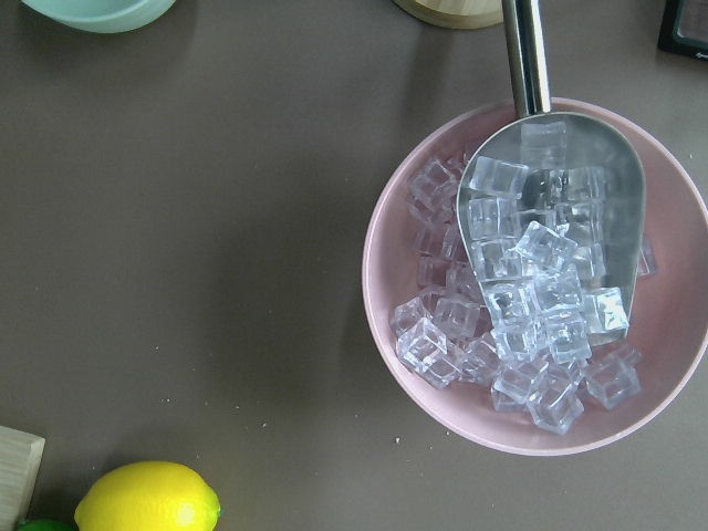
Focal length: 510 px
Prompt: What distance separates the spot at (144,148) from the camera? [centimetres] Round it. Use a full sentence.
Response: From where the picture was taken, the spot at (144,148) is about 39 cm away.

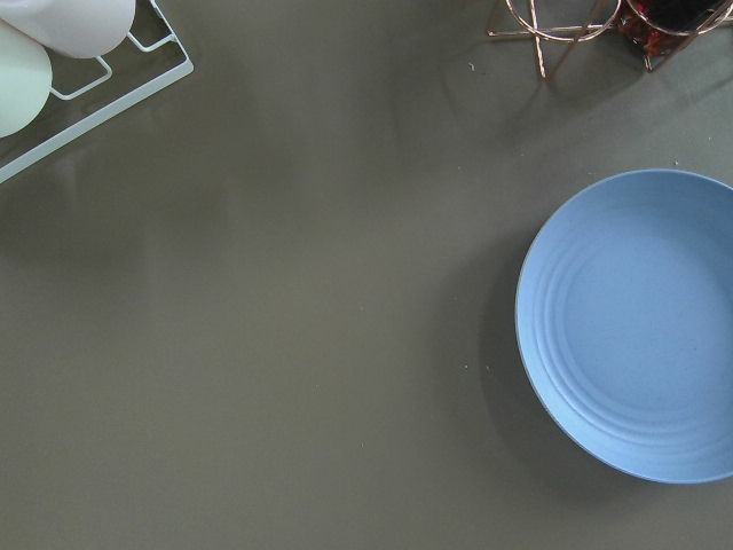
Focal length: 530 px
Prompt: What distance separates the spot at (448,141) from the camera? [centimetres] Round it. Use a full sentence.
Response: From where the picture was taken, the spot at (448,141) is about 43 cm away.

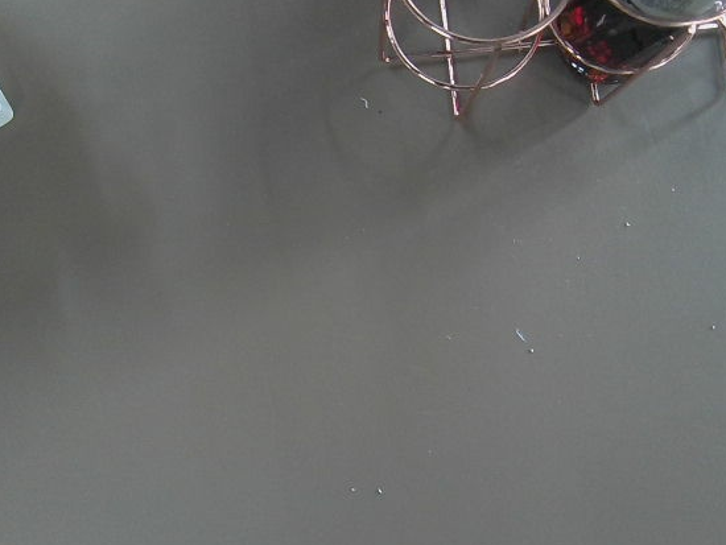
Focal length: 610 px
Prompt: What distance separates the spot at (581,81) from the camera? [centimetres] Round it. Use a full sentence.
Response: From where the picture was taken, the spot at (581,81) is about 39 cm away.

